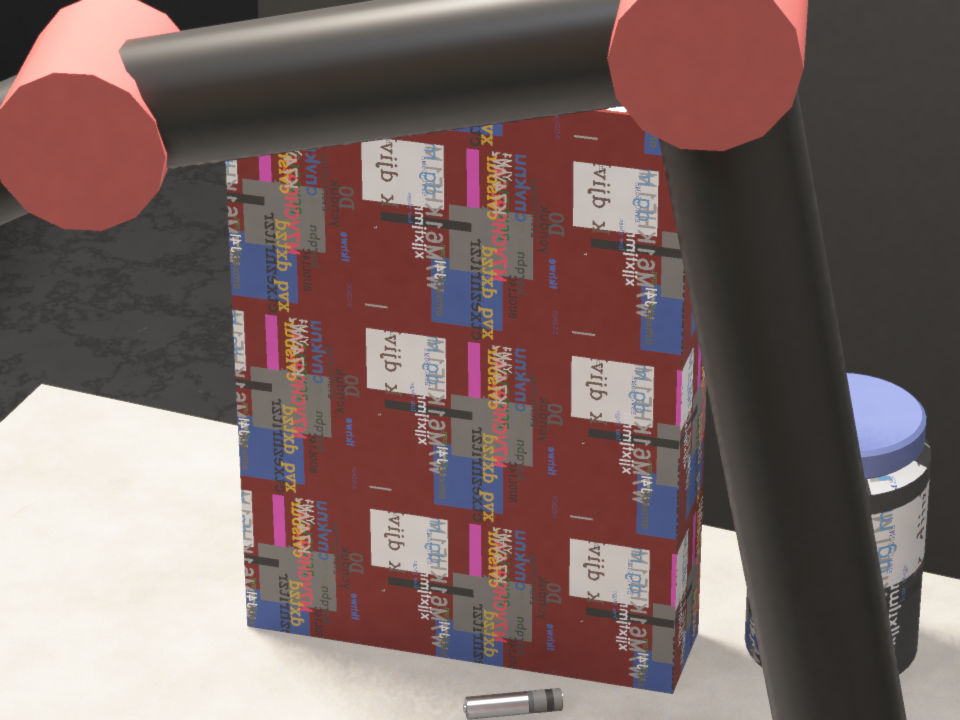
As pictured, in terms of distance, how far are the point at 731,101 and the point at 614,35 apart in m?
0.039

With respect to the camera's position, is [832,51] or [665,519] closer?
[665,519]

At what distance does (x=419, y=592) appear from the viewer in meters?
1.577

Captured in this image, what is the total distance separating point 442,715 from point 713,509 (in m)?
0.530

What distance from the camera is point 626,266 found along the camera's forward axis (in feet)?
4.802

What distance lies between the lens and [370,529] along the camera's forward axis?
5.144 ft

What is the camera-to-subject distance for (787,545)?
105.7cm

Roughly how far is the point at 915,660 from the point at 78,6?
25.17 inches

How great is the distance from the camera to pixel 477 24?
100.9cm

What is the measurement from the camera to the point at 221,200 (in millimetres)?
3685

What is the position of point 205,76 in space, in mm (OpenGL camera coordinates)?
(-85, 88, -1053)

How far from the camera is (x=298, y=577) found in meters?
1.593

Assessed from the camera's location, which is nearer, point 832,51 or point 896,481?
point 896,481

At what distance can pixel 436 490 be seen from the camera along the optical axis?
1.547m

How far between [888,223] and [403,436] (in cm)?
47.5

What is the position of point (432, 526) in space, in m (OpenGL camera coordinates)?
(-0.022, -0.076, -1.557)

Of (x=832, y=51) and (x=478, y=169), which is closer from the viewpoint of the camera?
(x=478, y=169)

